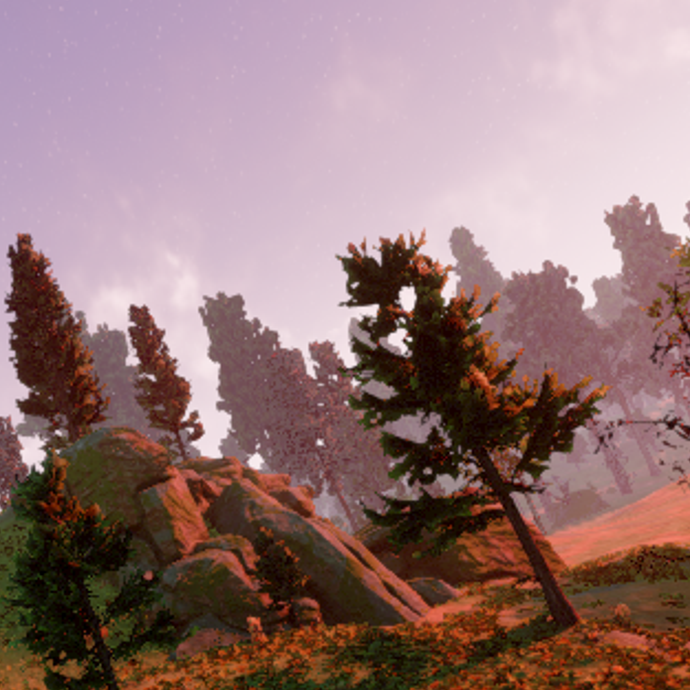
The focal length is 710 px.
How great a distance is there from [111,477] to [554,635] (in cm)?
1828

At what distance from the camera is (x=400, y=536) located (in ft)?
57.5

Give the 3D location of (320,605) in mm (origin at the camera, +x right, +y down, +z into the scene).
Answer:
(-1037, 10751, 27923)

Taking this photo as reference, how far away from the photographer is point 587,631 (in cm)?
1708

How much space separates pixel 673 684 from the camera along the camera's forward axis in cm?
1402

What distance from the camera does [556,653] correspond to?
1606 centimetres

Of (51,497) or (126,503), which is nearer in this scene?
(51,497)

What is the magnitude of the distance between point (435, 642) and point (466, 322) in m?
8.27

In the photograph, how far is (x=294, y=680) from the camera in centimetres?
1591

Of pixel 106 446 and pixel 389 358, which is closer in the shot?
pixel 389 358

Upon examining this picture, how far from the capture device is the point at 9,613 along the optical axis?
23.3 metres

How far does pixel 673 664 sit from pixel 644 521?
121 feet

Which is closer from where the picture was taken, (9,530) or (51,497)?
(51,497)

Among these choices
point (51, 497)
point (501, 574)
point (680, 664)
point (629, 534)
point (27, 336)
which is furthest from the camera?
point (629, 534)

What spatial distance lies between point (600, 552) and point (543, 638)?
80.7 ft

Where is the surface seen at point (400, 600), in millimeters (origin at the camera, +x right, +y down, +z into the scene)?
(2112, 10430, 28068)

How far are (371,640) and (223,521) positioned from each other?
14383 mm

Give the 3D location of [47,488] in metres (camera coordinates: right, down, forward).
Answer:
(-5.94, 2.86, 12.98)

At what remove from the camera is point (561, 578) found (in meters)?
32.6

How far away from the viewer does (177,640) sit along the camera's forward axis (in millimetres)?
12478

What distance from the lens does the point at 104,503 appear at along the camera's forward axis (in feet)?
90.0

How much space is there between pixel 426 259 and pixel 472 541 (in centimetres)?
1769

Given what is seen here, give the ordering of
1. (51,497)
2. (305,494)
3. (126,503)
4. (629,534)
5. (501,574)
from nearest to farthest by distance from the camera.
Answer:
(51,497) → (126,503) → (501,574) → (629,534) → (305,494)
